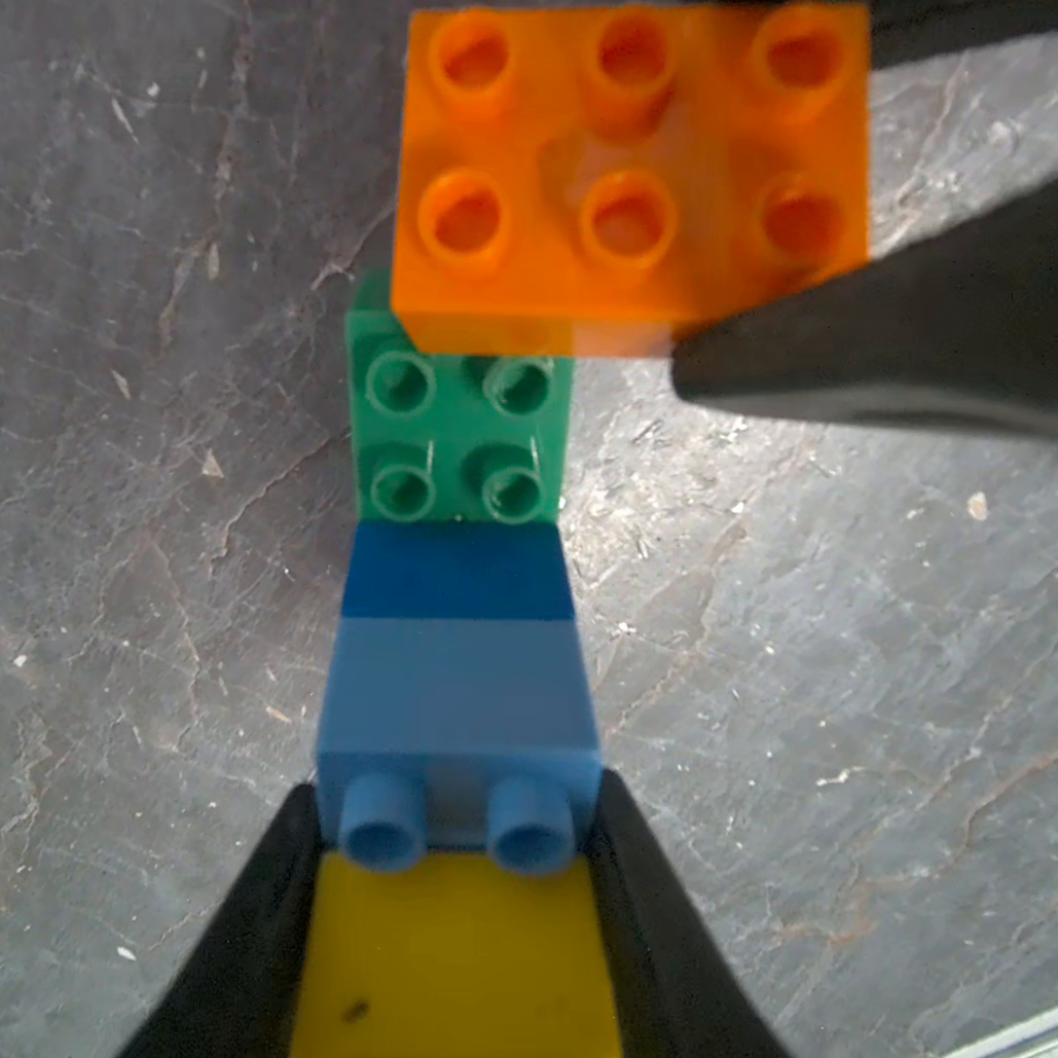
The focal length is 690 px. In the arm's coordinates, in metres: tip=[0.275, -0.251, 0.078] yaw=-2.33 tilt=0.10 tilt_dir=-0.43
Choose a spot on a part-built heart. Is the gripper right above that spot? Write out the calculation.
Part-built heart: pixel (452, 687)
Spot straight below the gripper: (455, 563)
Error right in the picture ≈ 0.001 m
Error up in the picture ≈ 0.026 m (measured in the arm's xy plane; from this camera angle, the point appears below the landing spot)
Picture right, in the arm's axes = (cos(yaw), sin(yaw)) = (cos(-2.33), sin(-2.33)) = (-0.688, -0.725)
Picture up, in the arm's axes = (-sin(yaw), cos(yaw)) = (0.725, -0.688)
Move = error right * picture right + error up * picture up = 0.001 * (-0.688, -0.725) + 0.026 * (0.725, -0.688) = (0.018, -0.019) m
Goal = tip + move = (0.275, -0.251) + (0.018, -0.019) = (0.293, -0.270) m
Distance to move = sqrt(0.018^2 + (-0.019)^2) = 0.026 m
Lined up (within 0.02 m)? 0.026 >= 0.02, so no
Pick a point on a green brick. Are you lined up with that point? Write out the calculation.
Green brick: pixel (462, 439)
Spot straight below the gripper: (455, 563)
Error right in the picture ≈ 0.003 m
Error up in the picture ≈ 0.045 m
Picture right, in the arm's axes = (cos(yaw), sin(yaw)) = (cos(-2.33), sin(-2.33)) = (-0.688, -0.725)
Picture up, in the arm's axes = (-sin(yaw), cos(yaw)) = (0.725, -0.688)
Move = error right * picture right + error up * picture up = 0.003 * (-0.688, -0.725) + 0.045 * (0.725, -0.688) = (0.031, -0.033) m
Goal = tip + move = (0.275, -0.251) + (0.031, -0.033) = (0.306, -0.284) m
Distance to move = sqrt(0.031^2 + (-0.033)^2) = 0.045 m
Lined up (within 0.02 m)? 0.045 >= 0.02, so no
